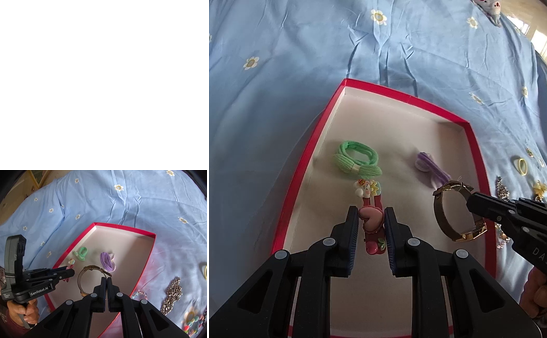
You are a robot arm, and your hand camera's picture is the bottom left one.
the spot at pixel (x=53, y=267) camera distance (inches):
8.0
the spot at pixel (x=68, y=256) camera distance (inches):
9.2
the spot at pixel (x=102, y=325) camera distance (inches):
4.3
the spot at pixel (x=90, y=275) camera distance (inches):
7.2
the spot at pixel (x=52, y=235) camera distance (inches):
20.1
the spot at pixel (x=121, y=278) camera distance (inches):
6.0
